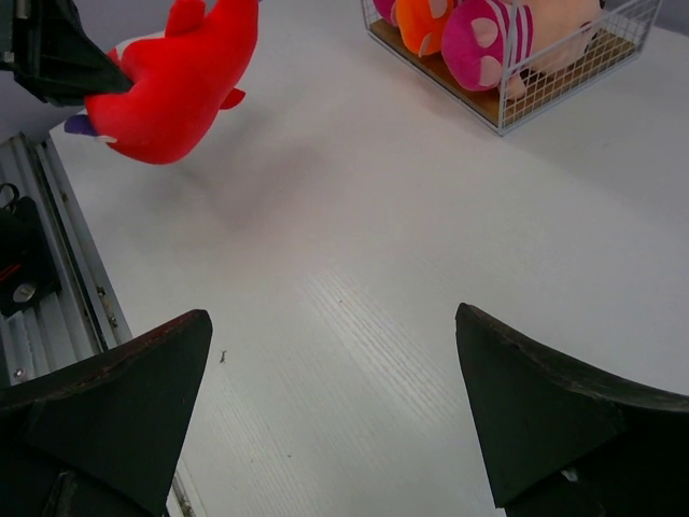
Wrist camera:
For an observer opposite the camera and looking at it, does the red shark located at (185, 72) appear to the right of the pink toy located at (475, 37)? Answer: yes
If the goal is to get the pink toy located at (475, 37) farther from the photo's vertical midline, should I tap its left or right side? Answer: left
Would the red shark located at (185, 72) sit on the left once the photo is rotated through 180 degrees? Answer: no
